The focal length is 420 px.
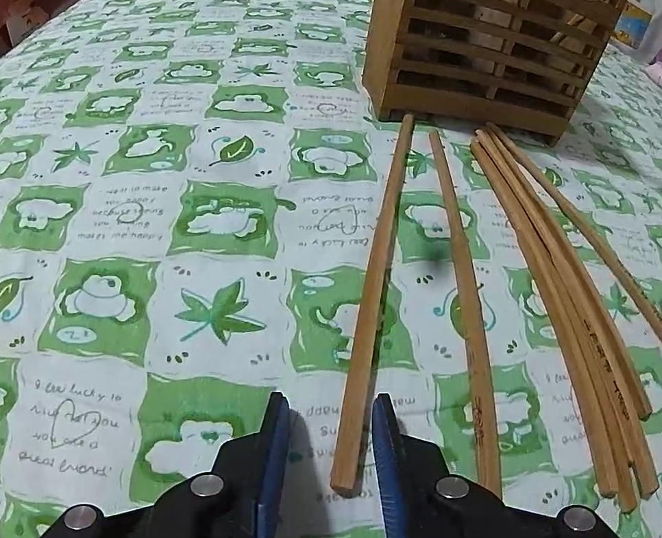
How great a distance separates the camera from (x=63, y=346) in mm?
123

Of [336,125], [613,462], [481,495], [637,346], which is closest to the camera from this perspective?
[481,495]

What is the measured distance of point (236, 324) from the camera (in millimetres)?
140

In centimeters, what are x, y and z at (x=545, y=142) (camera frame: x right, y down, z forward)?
(15.5, -9.4, 26.8)

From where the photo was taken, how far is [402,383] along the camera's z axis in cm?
13.5

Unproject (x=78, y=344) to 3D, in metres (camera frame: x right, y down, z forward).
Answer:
(-0.087, 0.024, 0.125)

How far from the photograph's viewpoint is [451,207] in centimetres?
19.4

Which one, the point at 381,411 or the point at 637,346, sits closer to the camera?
the point at 381,411

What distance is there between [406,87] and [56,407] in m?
0.23

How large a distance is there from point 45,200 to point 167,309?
0.10 metres

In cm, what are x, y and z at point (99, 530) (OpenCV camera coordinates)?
(-4.3, 4.7, 5.8)

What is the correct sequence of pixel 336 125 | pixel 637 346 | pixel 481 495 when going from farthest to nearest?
pixel 336 125, pixel 637 346, pixel 481 495

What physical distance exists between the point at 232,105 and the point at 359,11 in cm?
25.6

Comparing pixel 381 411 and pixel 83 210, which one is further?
pixel 83 210

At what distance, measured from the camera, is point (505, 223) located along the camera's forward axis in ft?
0.65

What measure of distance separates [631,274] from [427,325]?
0.14m

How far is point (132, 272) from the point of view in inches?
5.80

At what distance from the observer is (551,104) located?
0.818 ft

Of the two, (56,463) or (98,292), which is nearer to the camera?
(56,463)

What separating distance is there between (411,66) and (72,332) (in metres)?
0.21

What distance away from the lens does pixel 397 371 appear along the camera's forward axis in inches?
5.43

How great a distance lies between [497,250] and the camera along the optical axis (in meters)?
0.18

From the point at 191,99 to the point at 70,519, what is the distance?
0.23 meters
